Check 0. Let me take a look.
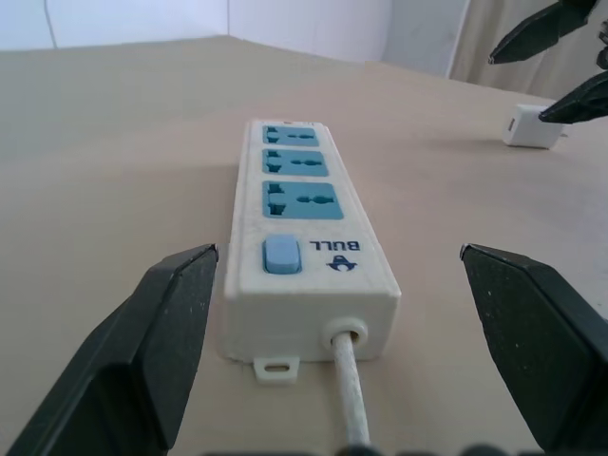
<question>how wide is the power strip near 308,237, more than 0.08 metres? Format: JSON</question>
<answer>{"answer": false}</answer>
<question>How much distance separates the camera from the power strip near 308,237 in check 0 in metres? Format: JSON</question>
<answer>{"answer_m": 0.140}</answer>
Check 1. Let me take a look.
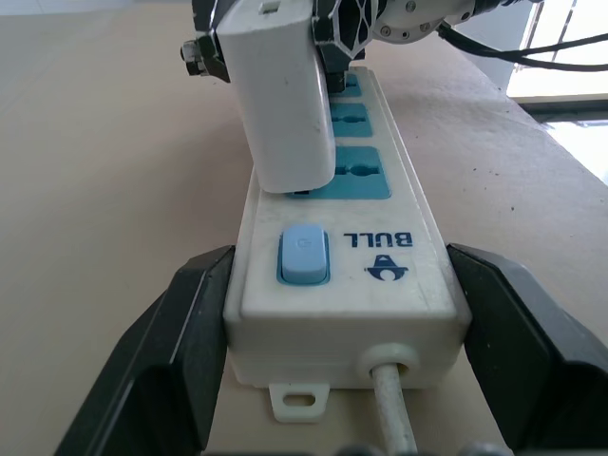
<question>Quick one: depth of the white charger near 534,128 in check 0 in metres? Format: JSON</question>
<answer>{"answer_m": 0.352}</answer>
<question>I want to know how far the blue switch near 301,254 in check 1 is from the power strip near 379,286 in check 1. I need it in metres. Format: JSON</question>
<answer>{"answer_m": 0.020}</answer>
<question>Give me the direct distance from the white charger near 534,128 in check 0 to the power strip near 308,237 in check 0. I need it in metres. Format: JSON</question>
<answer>{"answer_m": 0.318}</answer>
